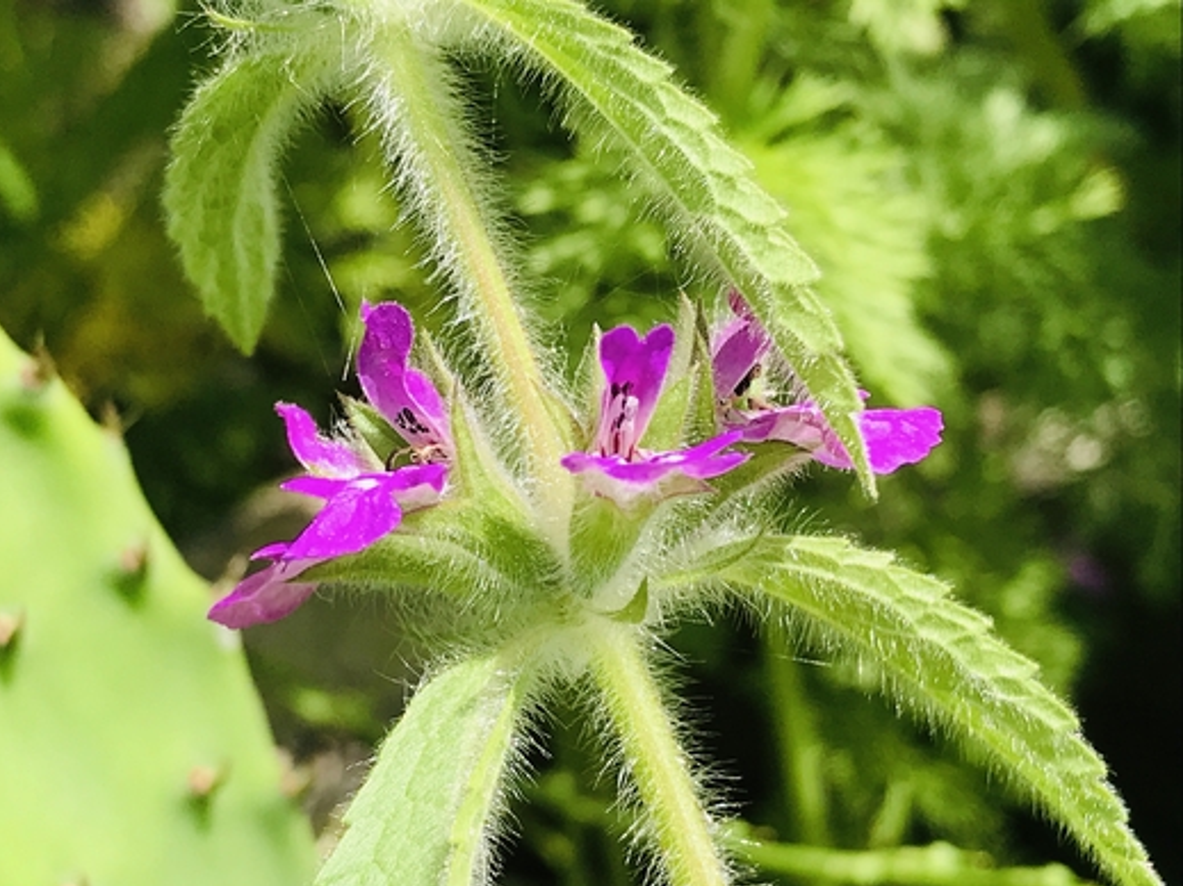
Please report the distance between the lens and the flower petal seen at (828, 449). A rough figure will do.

about 0.10 metres

